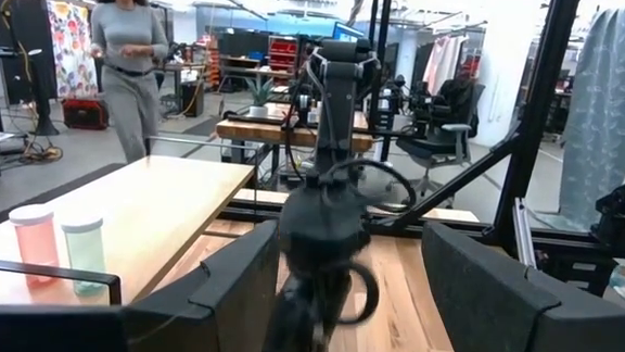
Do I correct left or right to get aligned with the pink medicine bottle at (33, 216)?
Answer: Left, no doubt.
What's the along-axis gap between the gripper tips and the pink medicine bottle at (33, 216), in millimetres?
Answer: Approximately 138 mm.
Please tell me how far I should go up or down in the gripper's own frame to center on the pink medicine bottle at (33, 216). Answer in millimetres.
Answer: It's 62 mm down.
